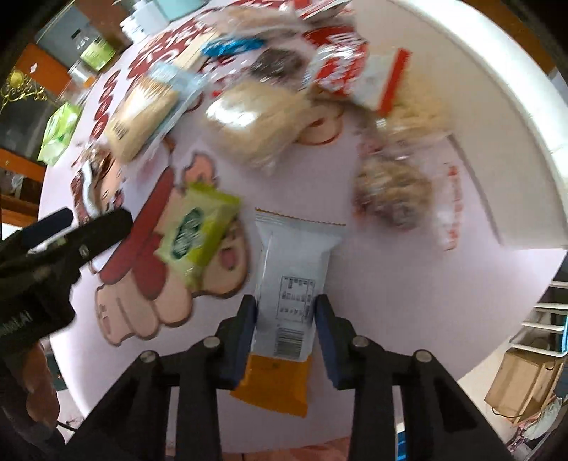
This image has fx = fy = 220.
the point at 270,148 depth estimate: 14.0 centimetres.
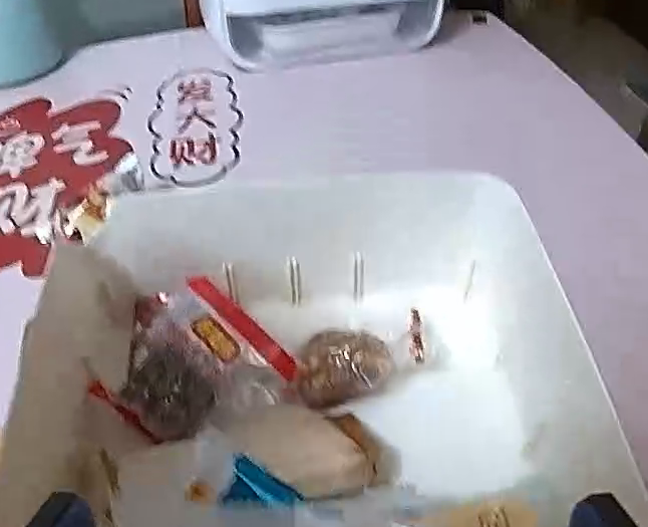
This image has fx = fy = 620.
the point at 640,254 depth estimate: 42.6 centimetres.
